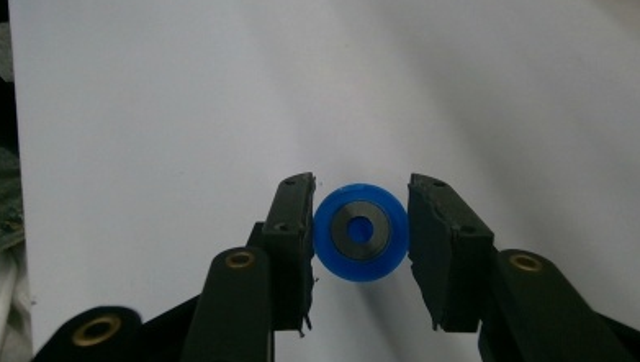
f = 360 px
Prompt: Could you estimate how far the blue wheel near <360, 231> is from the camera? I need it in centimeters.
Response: I'd say 8.8 cm.

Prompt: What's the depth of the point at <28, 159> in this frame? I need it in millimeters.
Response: About 176 mm.

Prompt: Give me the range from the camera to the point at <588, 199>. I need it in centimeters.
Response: It's about 13.1 cm away.

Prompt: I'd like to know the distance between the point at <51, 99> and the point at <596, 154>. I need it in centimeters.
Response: I'd say 25.8 cm.

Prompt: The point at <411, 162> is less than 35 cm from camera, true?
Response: yes

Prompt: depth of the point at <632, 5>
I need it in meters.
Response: 0.158 m, roughly.

